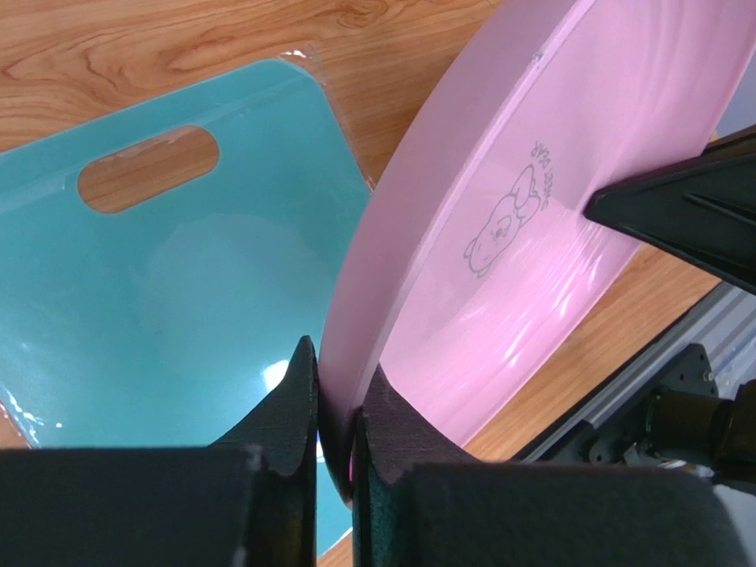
(1) Teleop check — nudging the hand 9 cm forward, would it still be short of the pink plate at [577, 101]?
A: No
B: Yes
Solution: A
(2) Is the gripper going to be short of the teal cutting board at [130, 316] even after moving 4 cm in the direction it points?
A: No
B: Yes
Solution: B
(3) left or right for the teal cutting board at [130, 316]
A: left
B: right
Solution: A
(4) How far should the hand move laterally to line up with the pink plate at [577, 101]?
A: left: 7.6 cm
B: right: 7.6 cm
Solution: B
